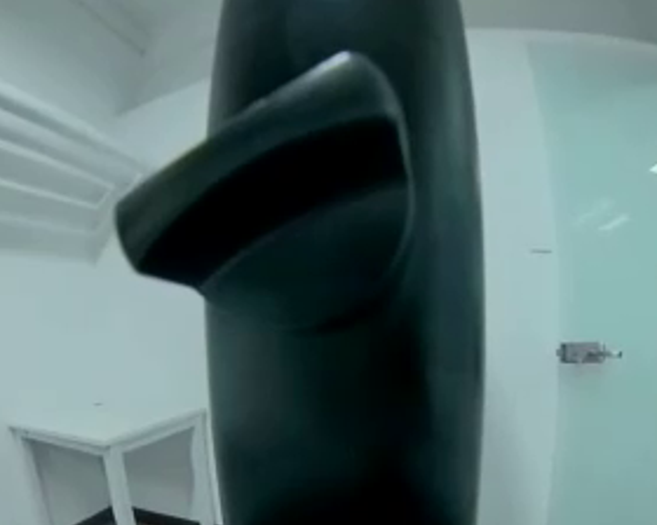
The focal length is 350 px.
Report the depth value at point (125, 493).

3.5 ft

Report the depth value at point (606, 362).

3.8 ft

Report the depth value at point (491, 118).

5.0 ft

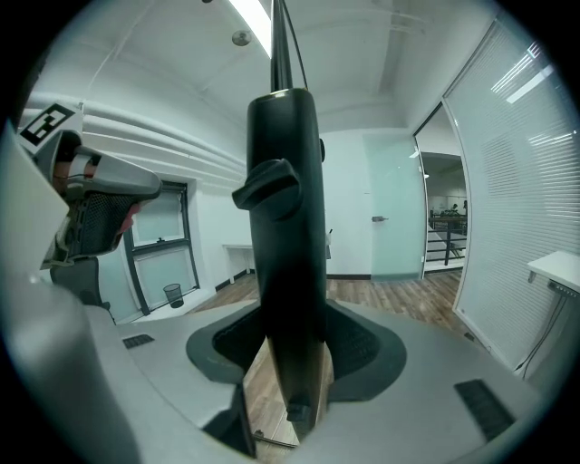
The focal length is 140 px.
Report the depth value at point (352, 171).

6.7 ft

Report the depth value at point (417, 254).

5.8 ft

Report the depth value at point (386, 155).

5.9 ft

